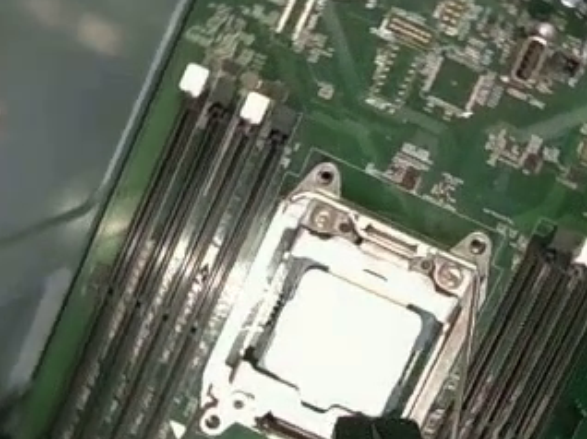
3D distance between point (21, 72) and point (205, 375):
14 centimeters.
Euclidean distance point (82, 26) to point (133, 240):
10 centimeters.
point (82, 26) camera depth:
17 centimeters.
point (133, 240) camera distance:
25 centimeters.
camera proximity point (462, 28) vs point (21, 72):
Point (21, 72).
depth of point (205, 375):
26 centimeters.
